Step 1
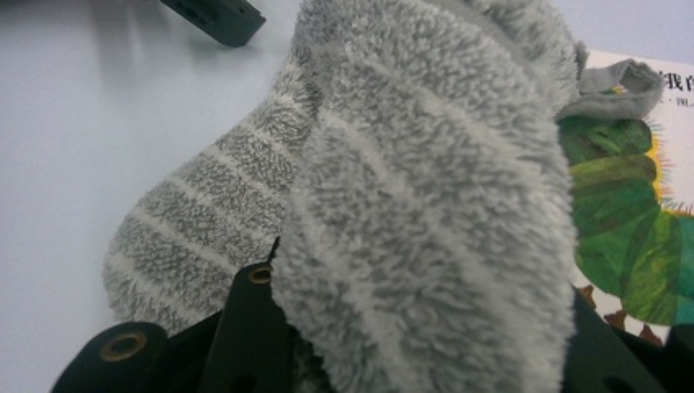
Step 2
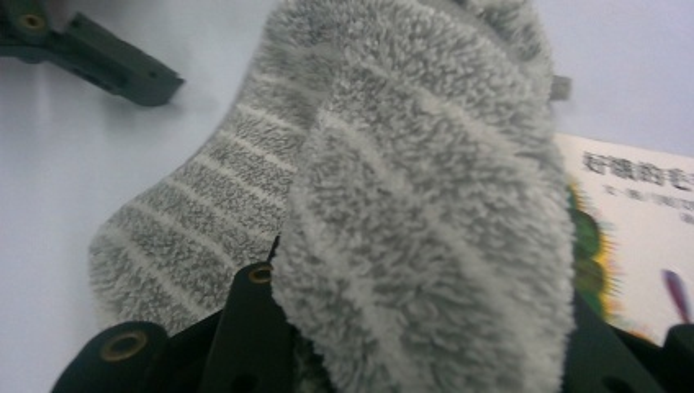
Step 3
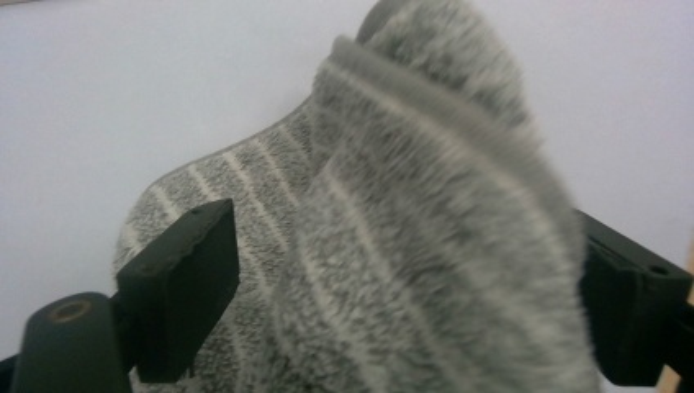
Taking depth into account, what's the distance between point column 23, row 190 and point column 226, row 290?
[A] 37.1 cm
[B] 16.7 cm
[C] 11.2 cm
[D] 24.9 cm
C
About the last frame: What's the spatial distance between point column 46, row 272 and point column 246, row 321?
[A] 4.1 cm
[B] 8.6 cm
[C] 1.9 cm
B
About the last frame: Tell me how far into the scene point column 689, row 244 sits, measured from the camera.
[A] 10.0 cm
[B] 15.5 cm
B
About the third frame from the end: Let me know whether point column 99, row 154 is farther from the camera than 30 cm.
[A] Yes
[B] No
B
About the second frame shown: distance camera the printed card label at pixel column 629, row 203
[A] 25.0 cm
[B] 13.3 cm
B
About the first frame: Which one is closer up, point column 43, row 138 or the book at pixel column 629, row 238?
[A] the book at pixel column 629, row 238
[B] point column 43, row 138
A
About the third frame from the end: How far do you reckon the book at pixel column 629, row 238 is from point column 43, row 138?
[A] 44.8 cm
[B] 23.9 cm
B
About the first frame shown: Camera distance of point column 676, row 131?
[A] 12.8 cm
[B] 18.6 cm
A
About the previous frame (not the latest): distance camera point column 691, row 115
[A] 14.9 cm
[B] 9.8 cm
A
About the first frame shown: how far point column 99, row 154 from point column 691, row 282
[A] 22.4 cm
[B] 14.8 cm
A
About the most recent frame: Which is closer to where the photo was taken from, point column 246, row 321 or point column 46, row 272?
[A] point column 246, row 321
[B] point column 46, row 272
A
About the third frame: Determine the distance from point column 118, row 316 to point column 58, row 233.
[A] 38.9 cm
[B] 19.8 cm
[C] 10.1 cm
C
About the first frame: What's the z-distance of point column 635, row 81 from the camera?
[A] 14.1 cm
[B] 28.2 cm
A
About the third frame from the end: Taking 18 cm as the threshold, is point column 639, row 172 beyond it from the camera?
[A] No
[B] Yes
A
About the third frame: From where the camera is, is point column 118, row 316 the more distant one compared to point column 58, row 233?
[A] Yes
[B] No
B
